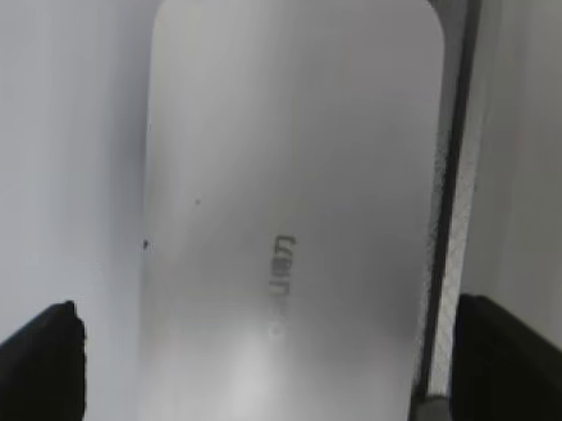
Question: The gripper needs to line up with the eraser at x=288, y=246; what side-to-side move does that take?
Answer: Right by 5 millimeters.

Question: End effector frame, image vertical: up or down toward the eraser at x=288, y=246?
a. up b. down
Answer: a

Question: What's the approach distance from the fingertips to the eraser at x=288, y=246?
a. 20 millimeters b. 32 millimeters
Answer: a

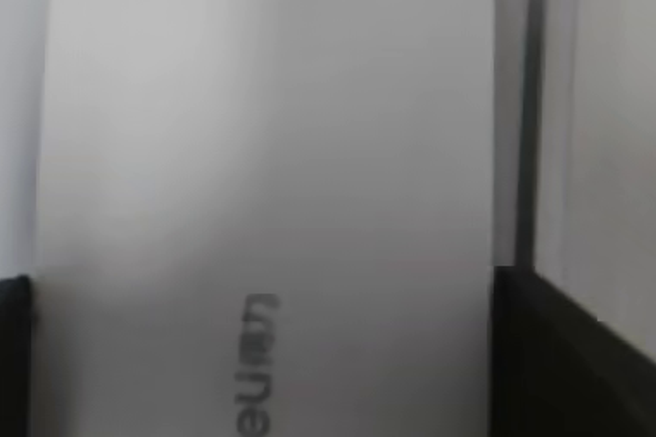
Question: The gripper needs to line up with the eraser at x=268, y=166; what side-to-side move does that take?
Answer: Right by 1 millimeter.

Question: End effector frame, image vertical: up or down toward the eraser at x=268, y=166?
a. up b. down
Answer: a

